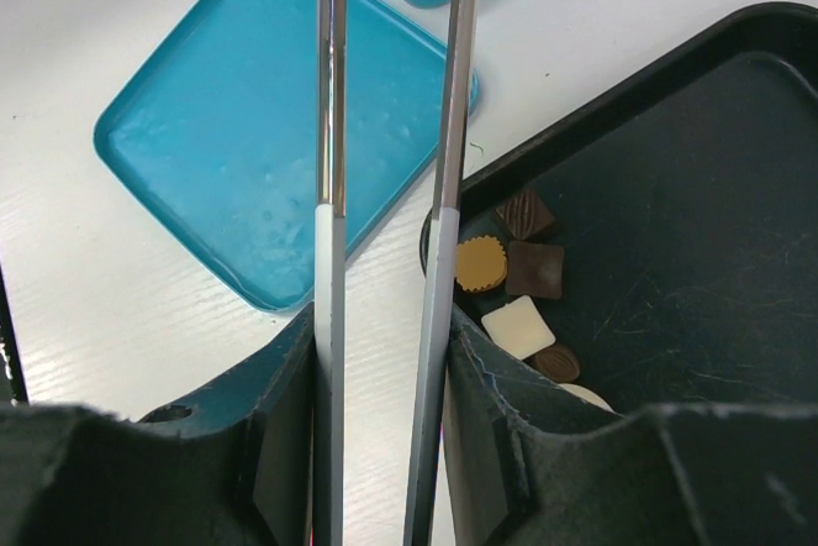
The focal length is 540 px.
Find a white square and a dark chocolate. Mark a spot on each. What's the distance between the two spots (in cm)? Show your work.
White square: at (515, 324), depth ≈ 26.4 cm
Dark chocolate: at (533, 258), depth ≈ 26.8 cm
Difference in the image plane ≈ 3.4 cm
Depth difference = 26.8 - 26.4 = 0.4 cm
Total distance = √(difference in the image plane² + depth difference²) = √(3.4² + 0.4²) = 3.4 cm
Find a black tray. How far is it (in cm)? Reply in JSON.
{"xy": [722, 180], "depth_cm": 27.6}
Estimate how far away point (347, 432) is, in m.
0.284
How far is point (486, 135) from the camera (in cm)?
30.3
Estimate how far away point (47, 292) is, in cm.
33.2
